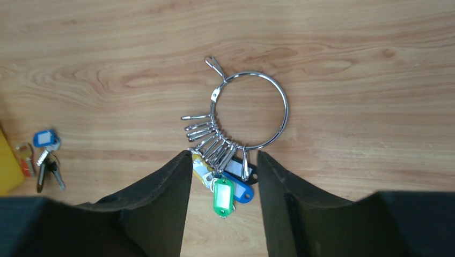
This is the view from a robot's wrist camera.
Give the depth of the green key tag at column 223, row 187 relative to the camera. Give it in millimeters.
Around 251 mm
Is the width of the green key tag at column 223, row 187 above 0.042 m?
No
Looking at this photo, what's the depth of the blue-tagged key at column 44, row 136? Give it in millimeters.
Around 324 mm
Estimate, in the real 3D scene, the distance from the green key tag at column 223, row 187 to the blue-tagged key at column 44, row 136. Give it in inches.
Around 11 in
